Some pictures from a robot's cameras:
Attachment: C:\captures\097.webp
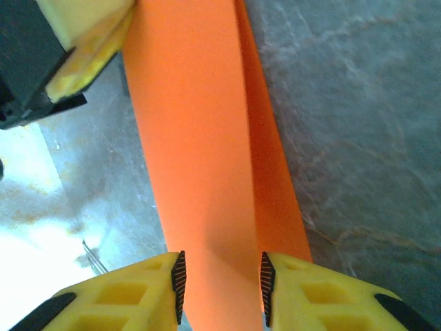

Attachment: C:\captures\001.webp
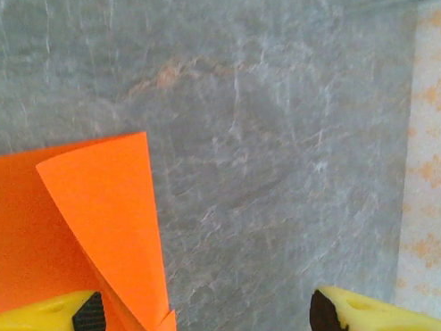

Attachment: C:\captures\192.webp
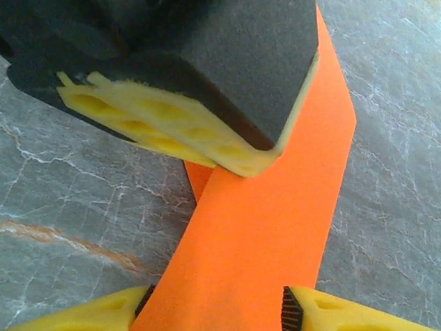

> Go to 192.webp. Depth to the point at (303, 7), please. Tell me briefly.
About 3.1 inches.
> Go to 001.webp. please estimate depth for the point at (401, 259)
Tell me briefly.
26.0 inches.
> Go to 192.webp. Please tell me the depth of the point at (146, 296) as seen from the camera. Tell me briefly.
I'd say 3.3 inches.
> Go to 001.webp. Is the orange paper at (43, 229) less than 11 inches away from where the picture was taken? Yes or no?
yes
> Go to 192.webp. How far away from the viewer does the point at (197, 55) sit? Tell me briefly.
About 2.0 inches.
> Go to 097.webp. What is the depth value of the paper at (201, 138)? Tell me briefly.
4.6 inches from the camera.
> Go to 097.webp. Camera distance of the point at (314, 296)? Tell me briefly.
2.9 inches.
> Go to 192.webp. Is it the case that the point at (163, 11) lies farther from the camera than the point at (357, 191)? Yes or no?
no
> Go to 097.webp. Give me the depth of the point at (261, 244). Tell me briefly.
It's about 4.1 inches away.
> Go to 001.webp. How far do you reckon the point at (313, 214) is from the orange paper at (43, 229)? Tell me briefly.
Roughly 10.1 inches in a straight line.
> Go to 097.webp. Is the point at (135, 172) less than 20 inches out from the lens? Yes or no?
yes
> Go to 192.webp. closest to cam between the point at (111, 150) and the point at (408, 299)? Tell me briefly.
The nearer one is the point at (111, 150).
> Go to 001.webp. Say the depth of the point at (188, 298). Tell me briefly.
Roughly 8.0 inches from the viewpoint.
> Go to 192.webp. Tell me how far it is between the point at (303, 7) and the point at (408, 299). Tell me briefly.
About 7.0 inches.
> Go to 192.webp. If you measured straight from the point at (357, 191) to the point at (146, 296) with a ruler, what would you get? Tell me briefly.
Around 6.4 inches, point to point.
